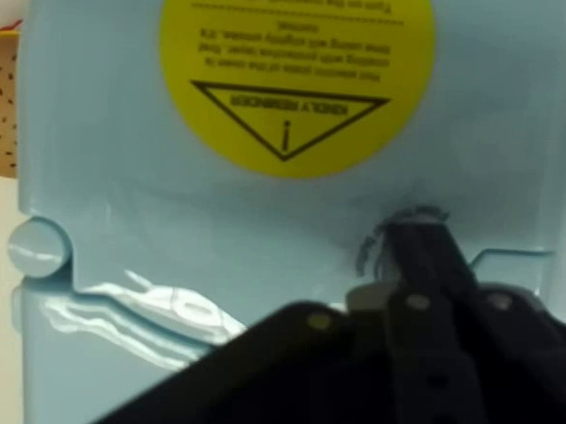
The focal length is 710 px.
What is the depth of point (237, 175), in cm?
17.3
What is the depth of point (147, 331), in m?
0.184
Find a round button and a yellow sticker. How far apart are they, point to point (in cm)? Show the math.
Round button: at (370, 250), depth ≈ 17.7 cm
Yellow sticker: at (297, 38), depth ≈ 16.6 cm
Gap across the image ≈ 5.4 cm
Depth gap = 17.7 - 16.6 = 1.1 cm
Distance = sqrt(gap across the image^2 + depth gap^2) = sqrt(5.4^2 + 1.1^2) = 5.5 cm
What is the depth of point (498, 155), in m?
0.172
